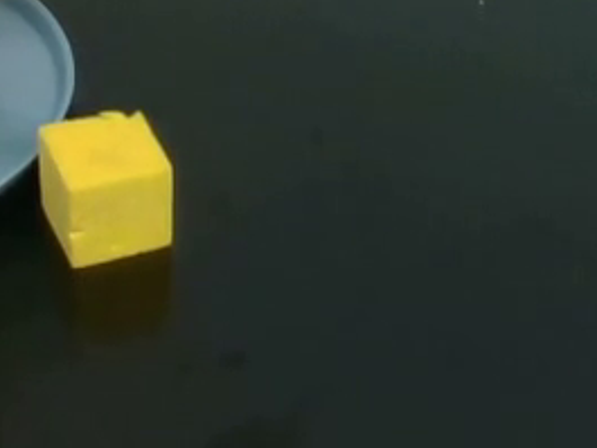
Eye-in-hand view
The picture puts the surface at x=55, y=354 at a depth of 44 centimeters.
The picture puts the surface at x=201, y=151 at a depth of 51 centimeters.
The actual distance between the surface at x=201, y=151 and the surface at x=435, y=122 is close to 9 centimeters.
